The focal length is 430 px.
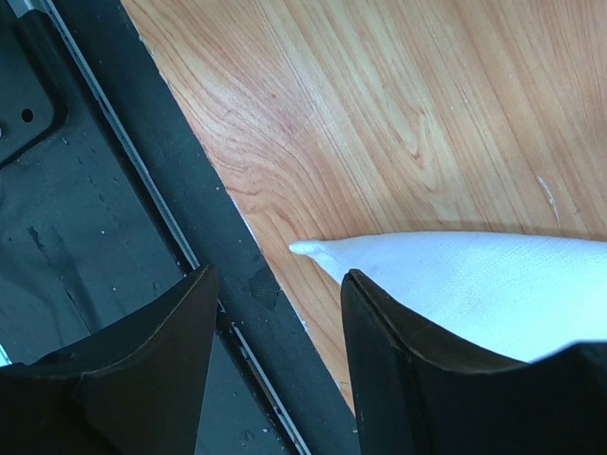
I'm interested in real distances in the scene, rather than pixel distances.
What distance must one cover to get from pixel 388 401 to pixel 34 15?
0.224 m

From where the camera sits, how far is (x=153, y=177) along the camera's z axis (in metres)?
0.221

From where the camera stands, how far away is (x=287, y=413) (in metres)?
0.228

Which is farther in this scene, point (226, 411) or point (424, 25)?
point (226, 411)

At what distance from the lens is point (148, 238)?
20.7cm

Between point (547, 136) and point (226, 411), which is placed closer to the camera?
point (547, 136)

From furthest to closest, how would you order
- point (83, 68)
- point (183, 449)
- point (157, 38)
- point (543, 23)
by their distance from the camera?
point (83, 68)
point (157, 38)
point (543, 23)
point (183, 449)

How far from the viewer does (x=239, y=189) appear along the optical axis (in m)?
0.197

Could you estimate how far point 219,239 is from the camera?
0.721ft

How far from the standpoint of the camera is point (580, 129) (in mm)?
173

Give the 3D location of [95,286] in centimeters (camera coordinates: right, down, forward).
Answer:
(-10.6, 3.0, 21.3)

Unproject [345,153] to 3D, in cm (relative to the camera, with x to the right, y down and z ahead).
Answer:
(1.8, -3.2, 18.7)

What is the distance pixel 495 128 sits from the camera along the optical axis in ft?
0.581

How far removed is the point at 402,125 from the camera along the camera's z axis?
18.2cm

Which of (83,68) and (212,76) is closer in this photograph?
(212,76)

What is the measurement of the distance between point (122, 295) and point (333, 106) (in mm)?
139

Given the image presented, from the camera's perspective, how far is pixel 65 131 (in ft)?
0.662

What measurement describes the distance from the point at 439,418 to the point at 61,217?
0.208m

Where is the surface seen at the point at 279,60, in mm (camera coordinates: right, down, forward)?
(-11, -72, 184)

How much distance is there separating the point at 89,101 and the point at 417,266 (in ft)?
0.564

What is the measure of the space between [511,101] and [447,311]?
0.298ft

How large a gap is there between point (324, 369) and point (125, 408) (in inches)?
6.40

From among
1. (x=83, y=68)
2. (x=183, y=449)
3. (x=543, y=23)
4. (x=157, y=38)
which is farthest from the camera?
(x=83, y=68)
